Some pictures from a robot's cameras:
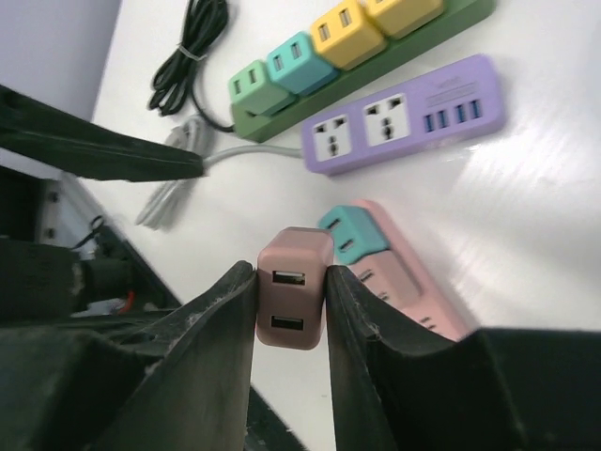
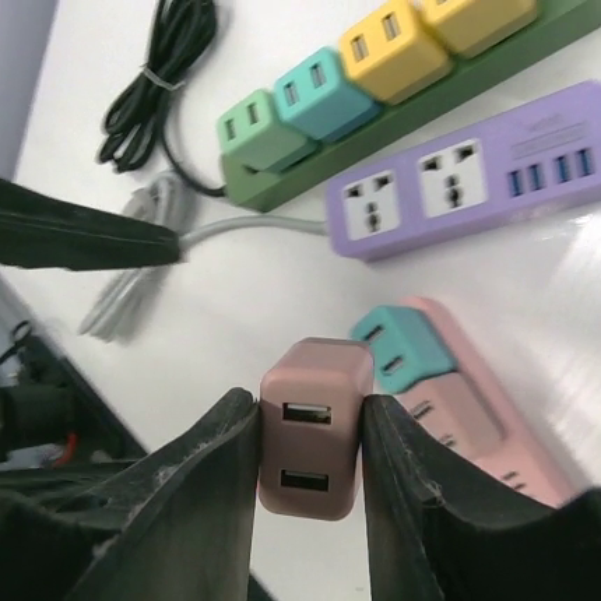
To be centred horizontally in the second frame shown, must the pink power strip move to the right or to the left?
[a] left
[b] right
[a] left
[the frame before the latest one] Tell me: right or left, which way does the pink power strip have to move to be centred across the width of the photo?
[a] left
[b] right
[a] left
